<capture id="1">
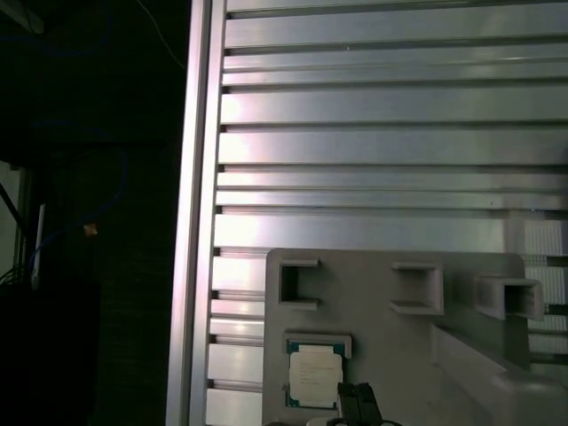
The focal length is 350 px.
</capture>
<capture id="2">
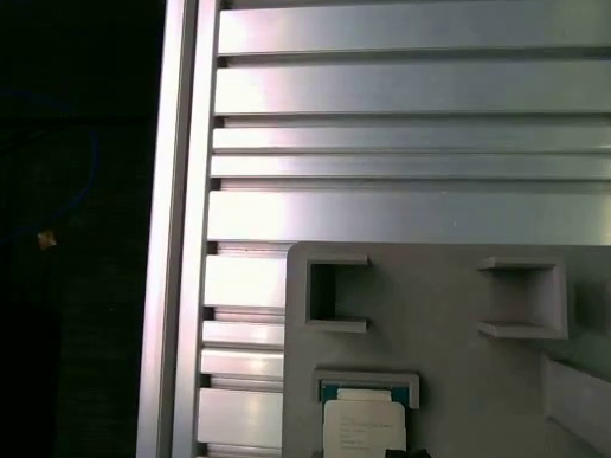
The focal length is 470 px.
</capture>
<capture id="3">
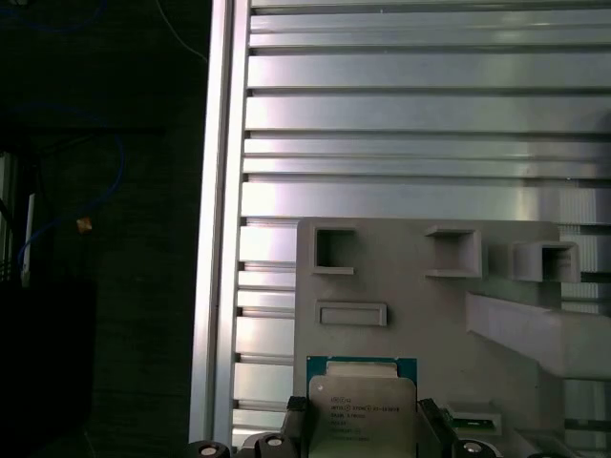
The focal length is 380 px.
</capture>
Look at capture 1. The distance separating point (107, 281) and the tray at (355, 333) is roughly 1111 millimetres.
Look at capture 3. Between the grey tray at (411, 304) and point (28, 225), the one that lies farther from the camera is point (28, 225).
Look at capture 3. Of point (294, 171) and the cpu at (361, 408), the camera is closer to the cpu at (361, 408).
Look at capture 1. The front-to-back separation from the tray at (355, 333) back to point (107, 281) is 886 millimetres.
